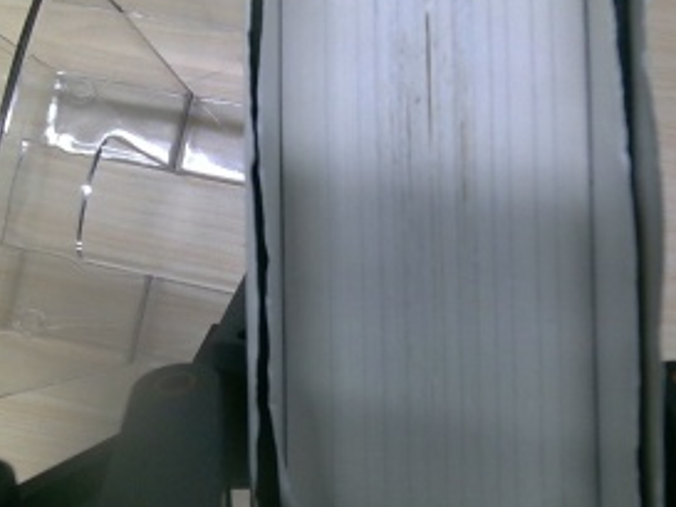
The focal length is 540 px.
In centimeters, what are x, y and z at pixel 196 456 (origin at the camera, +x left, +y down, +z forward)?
(1.6, 2.3, 6.2)

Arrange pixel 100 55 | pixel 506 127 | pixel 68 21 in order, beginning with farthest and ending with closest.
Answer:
pixel 100 55, pixel 68 21, pixel 506 127

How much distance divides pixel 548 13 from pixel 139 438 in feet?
0.228

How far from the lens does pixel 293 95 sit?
0.066 meters

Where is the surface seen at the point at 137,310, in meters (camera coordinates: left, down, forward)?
(0.103, 0.029, 0.280)

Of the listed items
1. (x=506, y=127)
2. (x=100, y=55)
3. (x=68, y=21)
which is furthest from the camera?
(x=100, y=55)

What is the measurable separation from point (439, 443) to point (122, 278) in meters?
0.251

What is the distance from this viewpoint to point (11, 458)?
0.923 feet

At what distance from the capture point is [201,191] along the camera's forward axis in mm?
281

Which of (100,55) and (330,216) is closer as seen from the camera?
(330,216)

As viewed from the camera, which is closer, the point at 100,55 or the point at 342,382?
the point at 342,382

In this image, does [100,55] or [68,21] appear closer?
[68,21]

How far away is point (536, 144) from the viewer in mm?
62

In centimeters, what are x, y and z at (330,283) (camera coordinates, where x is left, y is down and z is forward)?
(0.1, 0.4, 6.5)

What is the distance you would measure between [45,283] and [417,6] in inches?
10.93

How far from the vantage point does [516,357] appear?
0.203 ft

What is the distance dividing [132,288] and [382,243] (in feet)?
0.801

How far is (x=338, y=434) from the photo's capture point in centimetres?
6.5

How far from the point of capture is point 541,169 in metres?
0.061

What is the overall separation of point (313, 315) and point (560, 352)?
0.029 m

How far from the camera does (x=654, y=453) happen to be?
0.194 ft

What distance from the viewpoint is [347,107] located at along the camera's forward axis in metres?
0.065

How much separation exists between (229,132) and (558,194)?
0.794 ft
